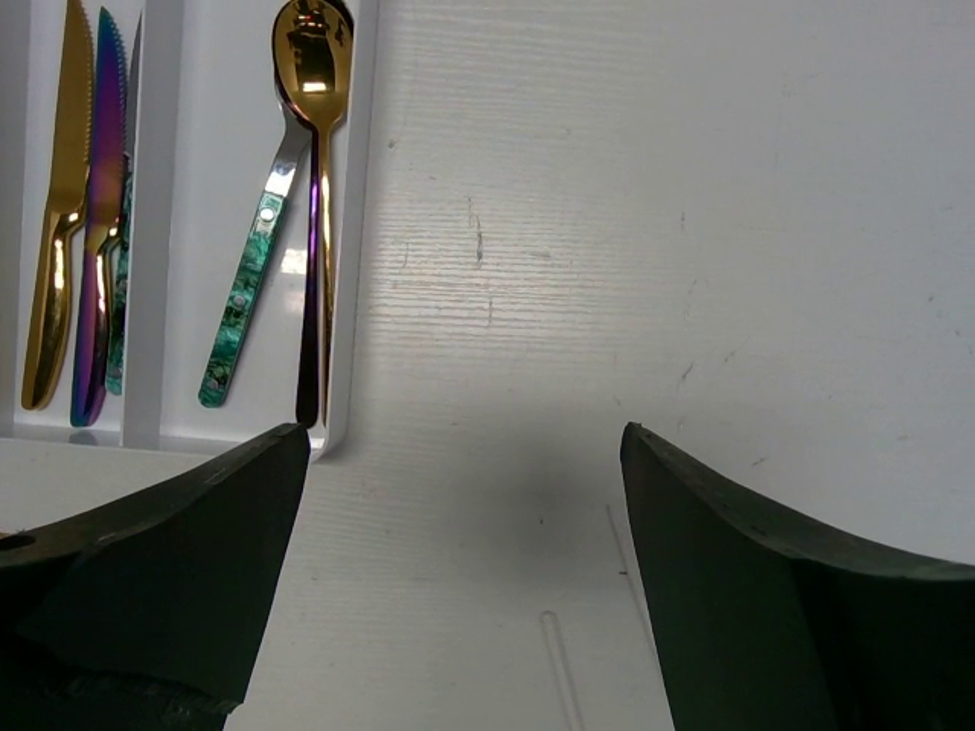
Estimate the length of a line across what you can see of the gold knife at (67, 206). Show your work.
Real span ≈ 2.0 cm
Edge pixels: (46, 204), (84, 208)
Span in pixels = √((84 − 46)² + (208 − 204)²) = 38 px
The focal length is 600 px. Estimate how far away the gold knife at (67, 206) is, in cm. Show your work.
Depth = focal length × real span ÷ span in pixels = 600 × 2.0 ÷ 38 = 31.6 cm
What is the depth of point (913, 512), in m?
0.310
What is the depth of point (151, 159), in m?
0.297
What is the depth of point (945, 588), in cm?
4.6
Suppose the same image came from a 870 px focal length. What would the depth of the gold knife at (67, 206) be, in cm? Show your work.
Depth = focal length × real span ÷ span in pixels = 870 × 2.0 ÷ 38 = 45.8 cm
